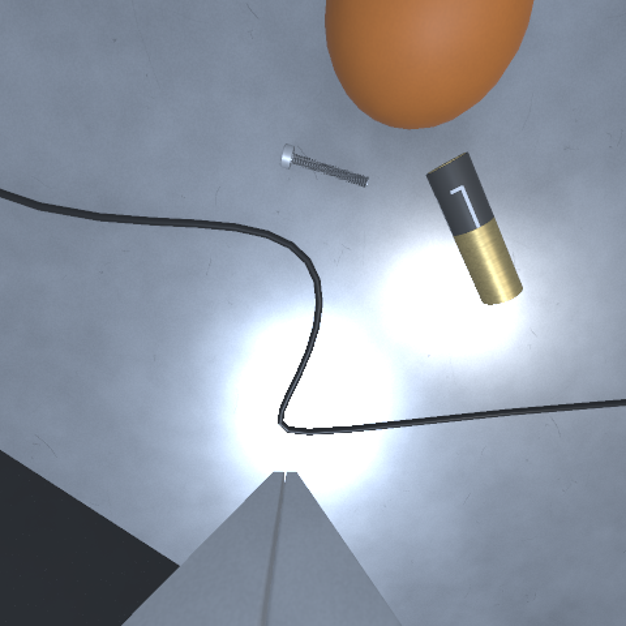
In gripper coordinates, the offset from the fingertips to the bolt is 0.7 cm to the right, 7.2 cm up and 9.3 cm forward.
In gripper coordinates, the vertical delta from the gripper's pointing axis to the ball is 10.1 cm up.
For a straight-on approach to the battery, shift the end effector 7.3 cm to the right and 4.8 cm up.
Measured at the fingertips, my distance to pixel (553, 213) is 16.4 cm.
